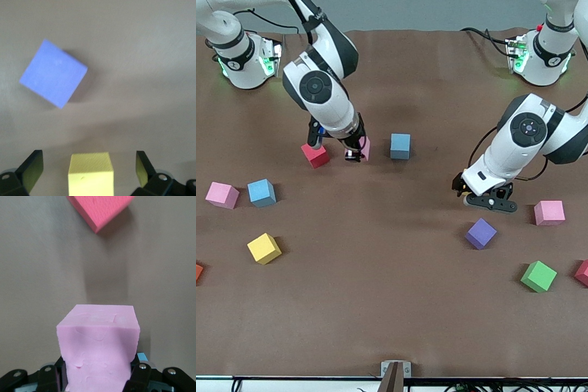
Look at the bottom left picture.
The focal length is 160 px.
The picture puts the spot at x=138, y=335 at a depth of 4in.
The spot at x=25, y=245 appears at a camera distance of 9in.
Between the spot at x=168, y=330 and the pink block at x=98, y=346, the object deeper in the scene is the spot at x=168, y=330.
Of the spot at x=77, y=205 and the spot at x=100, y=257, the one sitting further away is the spot at x=100, y=257.
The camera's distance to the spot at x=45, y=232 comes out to 9in.
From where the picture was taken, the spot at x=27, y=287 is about 9in away.
